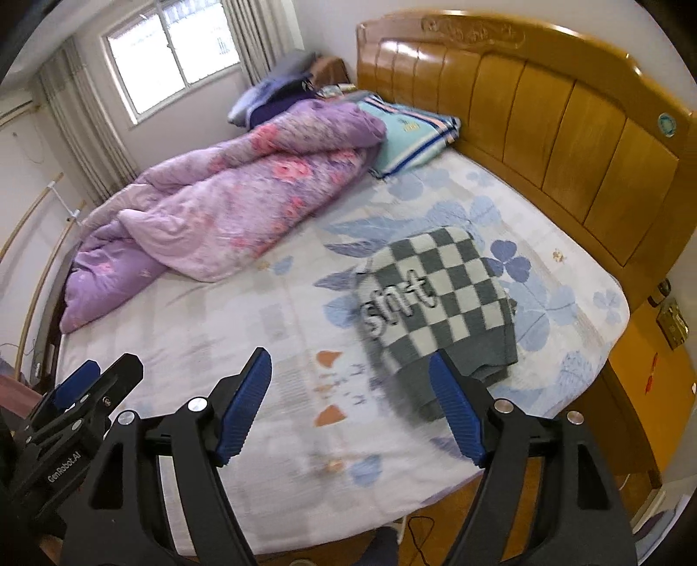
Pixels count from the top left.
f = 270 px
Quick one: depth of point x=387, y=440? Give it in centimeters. Somewhere near 42.7 cm.
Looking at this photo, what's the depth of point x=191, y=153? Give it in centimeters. Depth: 98.9 cm.
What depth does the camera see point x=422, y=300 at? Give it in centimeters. Close to 47.9 cm.
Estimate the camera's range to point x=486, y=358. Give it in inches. I'd estimate 17.0 in.
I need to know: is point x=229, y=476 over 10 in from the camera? yes
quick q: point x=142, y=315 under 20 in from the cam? no
